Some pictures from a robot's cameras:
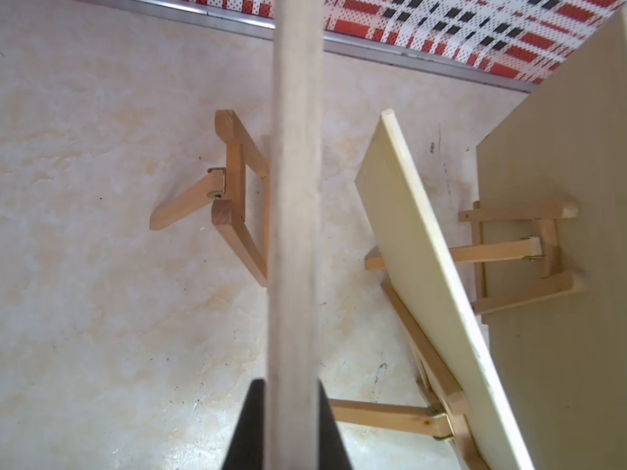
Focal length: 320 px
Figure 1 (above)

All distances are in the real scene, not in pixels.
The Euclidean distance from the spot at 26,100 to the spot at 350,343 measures 0.571 metres.
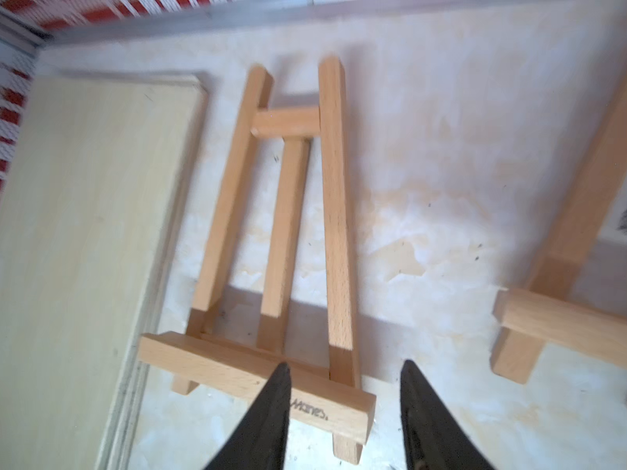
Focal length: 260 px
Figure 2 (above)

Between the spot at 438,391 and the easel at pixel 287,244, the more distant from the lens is the easel at pixel 287,244.
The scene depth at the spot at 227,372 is 0.195 metres.
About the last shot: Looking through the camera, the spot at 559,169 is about 0.162 metres away.
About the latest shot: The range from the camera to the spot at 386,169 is 0.211 metres.
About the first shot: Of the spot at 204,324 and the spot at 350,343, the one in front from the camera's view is the spot at 204,324.
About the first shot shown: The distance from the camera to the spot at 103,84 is 0.436 metres.
